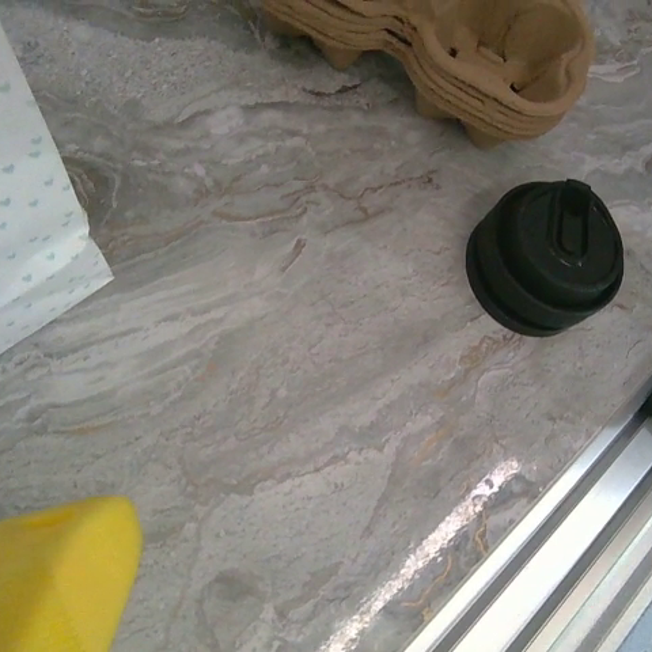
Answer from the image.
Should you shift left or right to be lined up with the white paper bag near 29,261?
The side of the gripper that the white paper bag near 29,261 is on is the left.
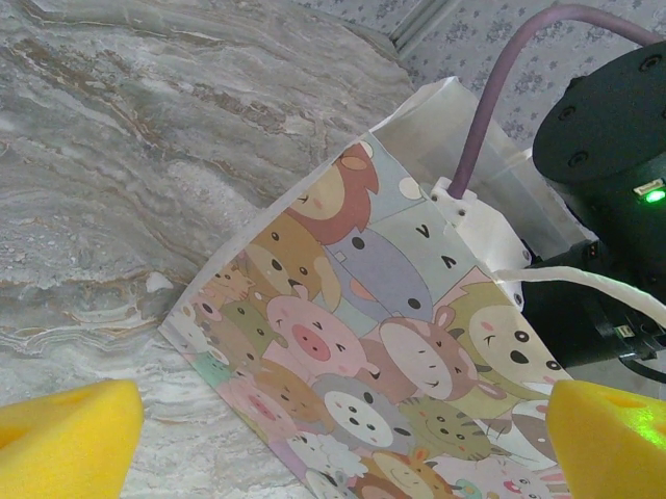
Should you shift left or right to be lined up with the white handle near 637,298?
The side of the gripper that the white handle near 637,298 is on is the right.
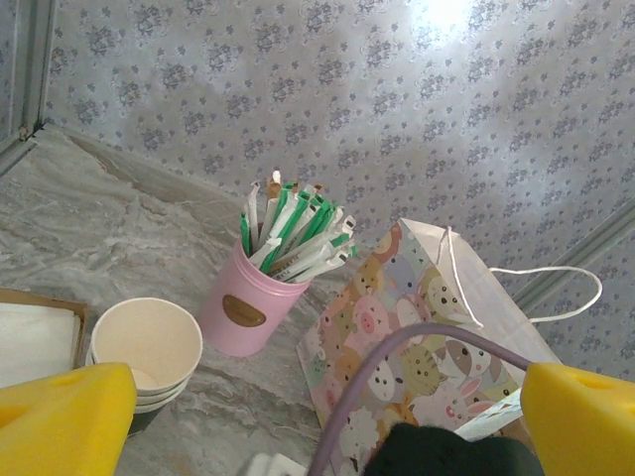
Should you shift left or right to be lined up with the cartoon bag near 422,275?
The side of the gripper that the cartoon bag near 422,275 is on is the right.
